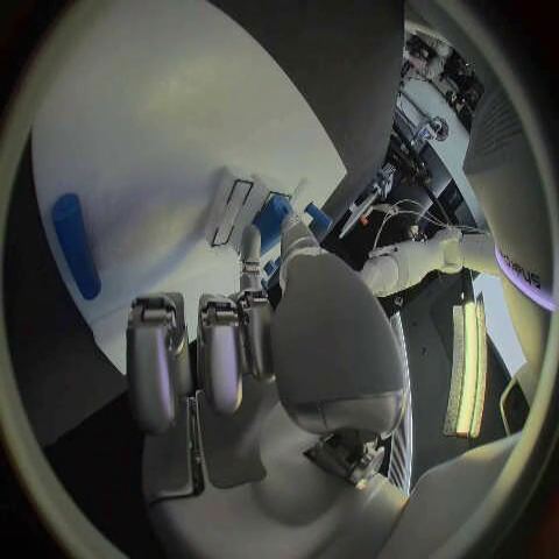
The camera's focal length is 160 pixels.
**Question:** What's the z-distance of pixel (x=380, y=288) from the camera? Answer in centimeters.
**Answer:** 38 cm

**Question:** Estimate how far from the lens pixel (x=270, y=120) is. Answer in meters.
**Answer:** 0.09 m

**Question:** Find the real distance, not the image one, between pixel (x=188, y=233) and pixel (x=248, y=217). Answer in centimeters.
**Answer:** 5 cm

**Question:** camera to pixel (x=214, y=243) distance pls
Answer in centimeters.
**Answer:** 13 cm

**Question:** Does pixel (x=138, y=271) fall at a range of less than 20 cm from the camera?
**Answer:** yep

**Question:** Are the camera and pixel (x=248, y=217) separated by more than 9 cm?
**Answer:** yep

